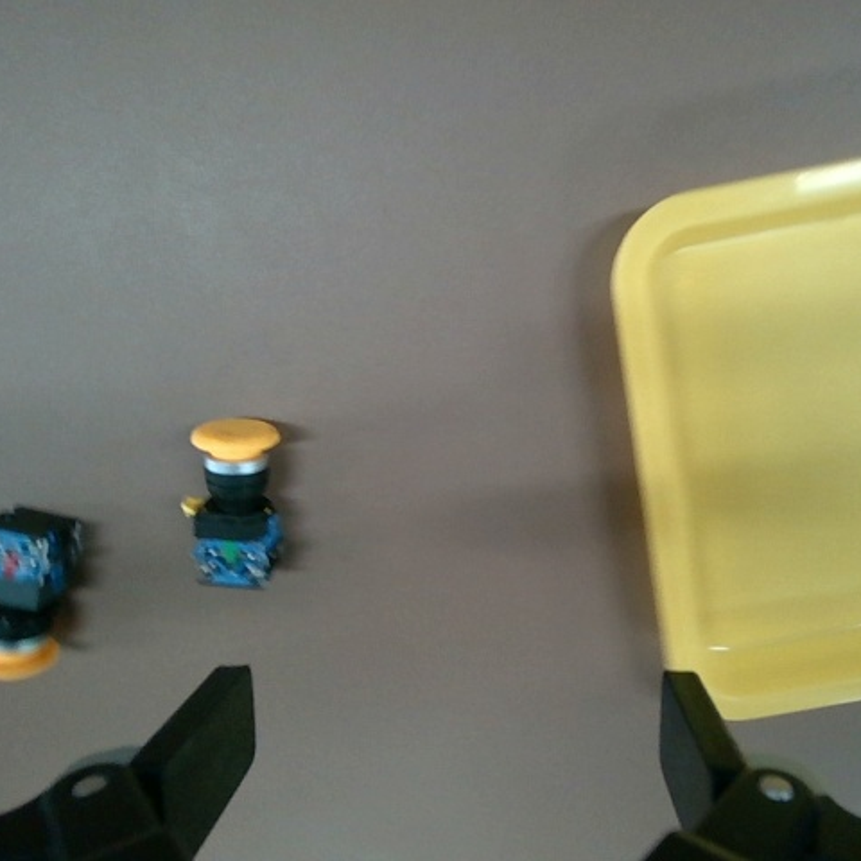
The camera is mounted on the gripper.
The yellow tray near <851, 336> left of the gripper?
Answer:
No
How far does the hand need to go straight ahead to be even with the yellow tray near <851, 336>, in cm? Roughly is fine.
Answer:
Approx. 18 cm.
